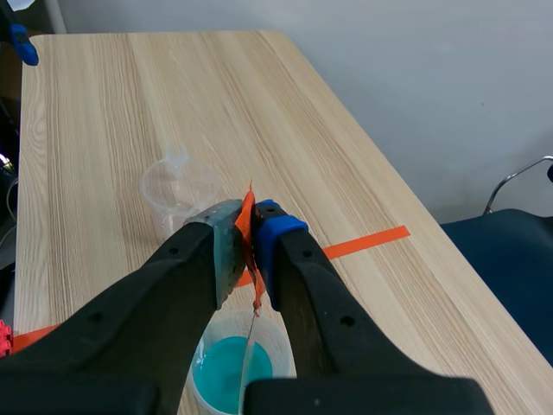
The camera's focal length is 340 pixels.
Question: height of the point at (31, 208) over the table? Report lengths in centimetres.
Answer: 0.0 centimeters

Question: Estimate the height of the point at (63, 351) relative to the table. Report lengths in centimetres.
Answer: 34.9 centimeters

